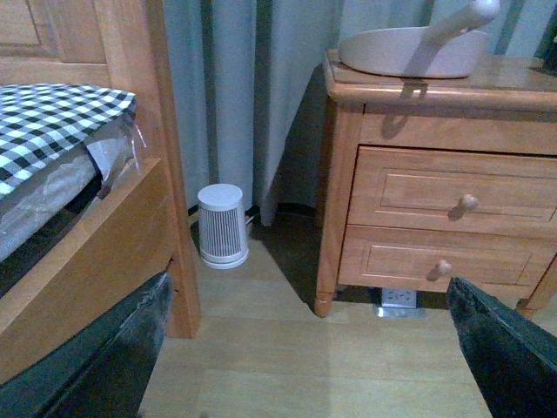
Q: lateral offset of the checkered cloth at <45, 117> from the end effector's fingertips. 23.4 cm left.
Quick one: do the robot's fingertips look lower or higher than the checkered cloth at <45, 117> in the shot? Lower.
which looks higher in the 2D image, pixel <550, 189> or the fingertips Pixel <550, 189>.
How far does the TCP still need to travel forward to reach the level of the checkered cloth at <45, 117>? 25.9 cm.
